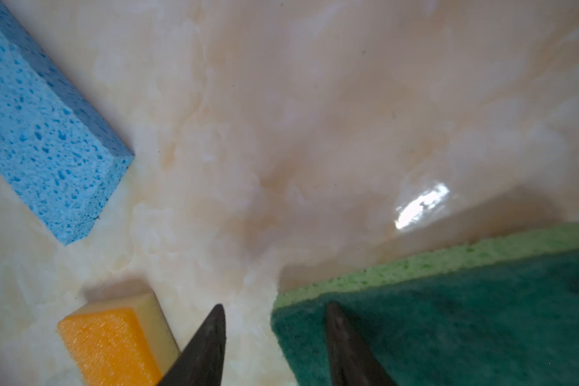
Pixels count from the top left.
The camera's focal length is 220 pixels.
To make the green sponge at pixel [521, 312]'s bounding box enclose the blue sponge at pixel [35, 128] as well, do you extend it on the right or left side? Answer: left
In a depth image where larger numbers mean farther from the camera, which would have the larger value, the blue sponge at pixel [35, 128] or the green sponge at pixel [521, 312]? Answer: the blue sponge
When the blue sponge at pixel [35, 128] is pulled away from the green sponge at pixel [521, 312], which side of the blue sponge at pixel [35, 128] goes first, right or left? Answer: left
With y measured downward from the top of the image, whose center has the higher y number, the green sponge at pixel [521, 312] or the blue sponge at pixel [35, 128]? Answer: the green sponge
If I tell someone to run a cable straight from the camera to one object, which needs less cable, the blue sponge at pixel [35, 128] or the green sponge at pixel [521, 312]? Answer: the green sponge
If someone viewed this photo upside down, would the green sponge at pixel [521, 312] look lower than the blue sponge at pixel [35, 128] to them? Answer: no
